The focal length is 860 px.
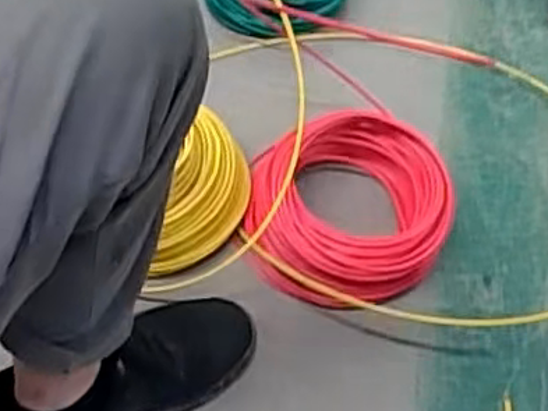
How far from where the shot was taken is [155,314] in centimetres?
82.0

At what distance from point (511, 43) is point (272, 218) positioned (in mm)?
436

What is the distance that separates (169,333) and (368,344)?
206mm

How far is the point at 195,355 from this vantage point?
0.78 meters

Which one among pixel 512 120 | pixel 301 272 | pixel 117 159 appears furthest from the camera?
pixel 512 120

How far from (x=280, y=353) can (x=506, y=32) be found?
513mm

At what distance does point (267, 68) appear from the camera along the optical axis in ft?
3.40

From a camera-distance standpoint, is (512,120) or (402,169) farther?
(512,120)

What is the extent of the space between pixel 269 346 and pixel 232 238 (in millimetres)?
119

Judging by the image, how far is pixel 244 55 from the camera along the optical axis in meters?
1.05

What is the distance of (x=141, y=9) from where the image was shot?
1.272 feet

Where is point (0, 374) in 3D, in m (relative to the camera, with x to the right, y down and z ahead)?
(-0.236, 0.146, 0.729)

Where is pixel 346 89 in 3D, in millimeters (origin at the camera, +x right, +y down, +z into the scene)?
(83, -133, 989)

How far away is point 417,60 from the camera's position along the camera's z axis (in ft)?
3.49

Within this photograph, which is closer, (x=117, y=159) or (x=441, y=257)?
(x=117, y=159)

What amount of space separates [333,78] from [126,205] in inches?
20.85

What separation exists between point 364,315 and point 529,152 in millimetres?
289

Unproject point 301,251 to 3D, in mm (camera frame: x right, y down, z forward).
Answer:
(28, 46, 854)

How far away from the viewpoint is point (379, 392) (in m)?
0.83

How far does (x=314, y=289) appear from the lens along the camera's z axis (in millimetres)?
863

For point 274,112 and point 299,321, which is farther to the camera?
point 274,112

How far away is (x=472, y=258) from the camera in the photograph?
0.92 metres

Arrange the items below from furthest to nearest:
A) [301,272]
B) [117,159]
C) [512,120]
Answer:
[512,120], [301,272], [117,159]
